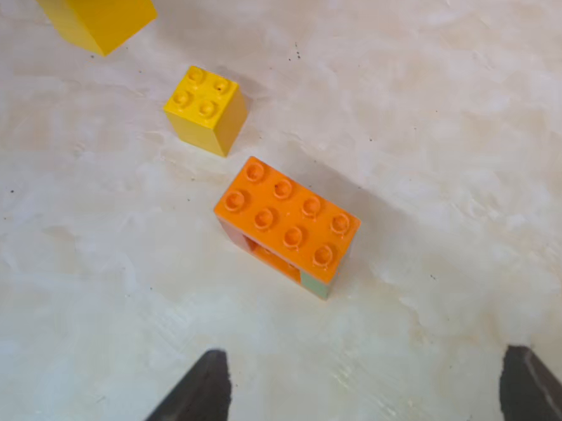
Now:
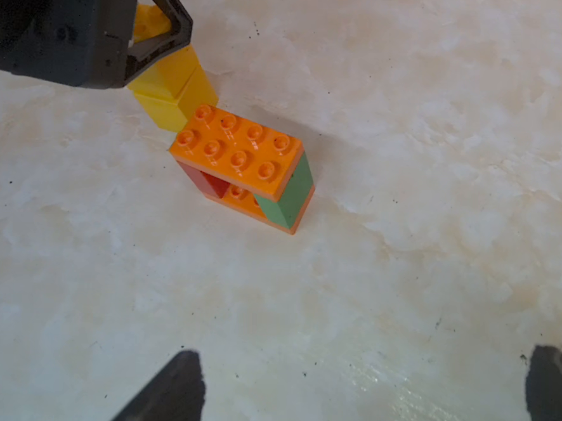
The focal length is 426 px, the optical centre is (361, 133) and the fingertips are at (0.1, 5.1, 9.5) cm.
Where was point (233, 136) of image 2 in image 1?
[286, 206]
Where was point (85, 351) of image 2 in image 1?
[90, 407]
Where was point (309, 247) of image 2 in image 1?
[340, 317]
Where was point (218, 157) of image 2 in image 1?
[269, 230]
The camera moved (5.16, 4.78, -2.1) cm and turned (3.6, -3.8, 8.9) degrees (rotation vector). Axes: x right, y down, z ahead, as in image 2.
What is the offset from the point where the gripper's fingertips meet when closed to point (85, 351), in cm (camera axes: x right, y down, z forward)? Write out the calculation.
In image 1: (90, 407)
Lens distortion: small
Without the rotation = (90, 407) rotated by (-3.6, 3.8, -8.9) degrees = (164, 473)
Parallax in y = 473 − 351 = 122 px
Pixels from centre = 473 − 133 = 340 px
Depth = (focal length × move down − pixels from centre × move ahead) ÷ parallax = (426 × 4.78 − 340 × (-2.1)) ÷ 122 = (2036.28 − (-714)) ÷ 122 = 2750.28 ÷ 122 = 22.5 cm
Right of the camera ≈ -14.6 cm
Down from the camera ≈ 10.8 cm
Offset = (right, down, depth) − fingertips = (-14.6, 10.8, 22.5) − (0.1, 5.1, 9.5) = (-14.7, 5.7, 13.0) cm
Would the fingertips close on that exact spot? no
